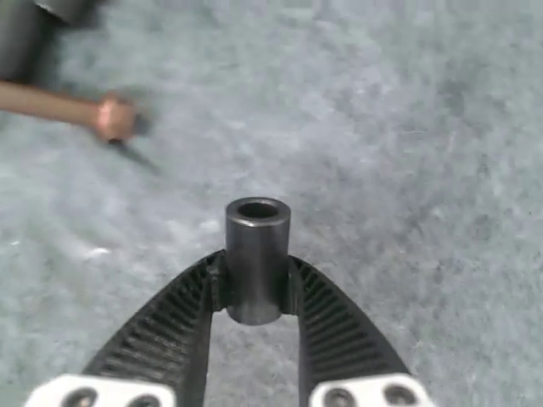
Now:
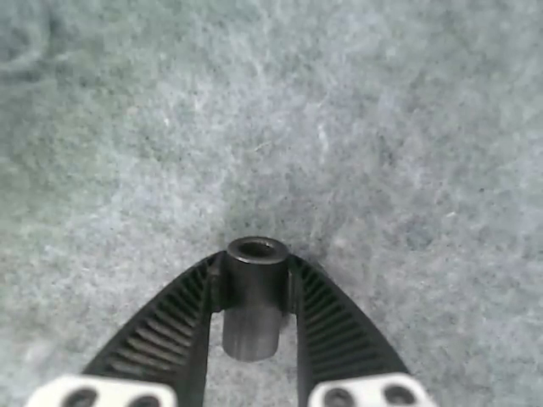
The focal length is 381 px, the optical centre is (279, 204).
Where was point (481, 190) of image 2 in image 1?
[531, 213]
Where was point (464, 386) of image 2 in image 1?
[476, 354]
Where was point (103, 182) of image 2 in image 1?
[302, 114]
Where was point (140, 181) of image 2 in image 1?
[325, 123]
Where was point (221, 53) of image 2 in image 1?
[413, 62]
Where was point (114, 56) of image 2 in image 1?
[349, 36]
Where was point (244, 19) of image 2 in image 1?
[435, 48]
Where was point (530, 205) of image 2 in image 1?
out of view
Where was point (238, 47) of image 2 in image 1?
[425, 63]
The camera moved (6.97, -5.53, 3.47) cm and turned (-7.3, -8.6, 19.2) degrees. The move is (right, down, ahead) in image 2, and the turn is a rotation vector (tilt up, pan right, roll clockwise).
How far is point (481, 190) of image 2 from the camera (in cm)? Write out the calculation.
Match in image 1: (531, 213)
Lens distortion: small
Without the rotation = (531, 213) rotated by (7.3, 8.6, -19.2) degrees = (607, 57)
Parallax in y = 57 - 190 = -133 px
Pixels from centre = 57 - 204 = -147 px
Depth = (focal length × move down - pixels from centre × move ahead) / parallax = (381 × (-5.53) - (-147) × 3.47) / (-133) = (-2106.93 - (-510.09)) / (-133) = -1596.84 / (-133) = 12.0 cm
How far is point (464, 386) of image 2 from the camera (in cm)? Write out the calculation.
Match in image 1: (476, 354)
Lens distortion: small
Without the rotation = (476, 354) rotated by (7.3, 8.6, -19.2) degrees = (581, 227)
Parallax in y = 227 - 386 = -159 px
Pixels from centre = 227 - 204 = 23 px
Depth = (focal length × move down - pixels from centre × move ahead) / parallax = (381 × (-5.53) - 23 × 3.47) / (-159) = (-2106.93 - 79.81) / (-159) = -2186.74 / (-159) = 13.8 cm
